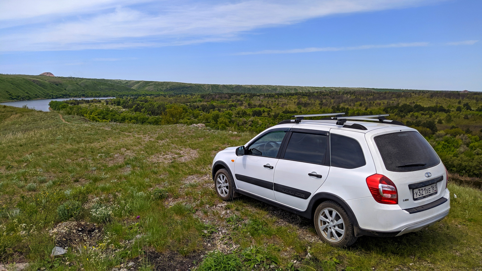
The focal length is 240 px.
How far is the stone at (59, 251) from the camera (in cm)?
333.4
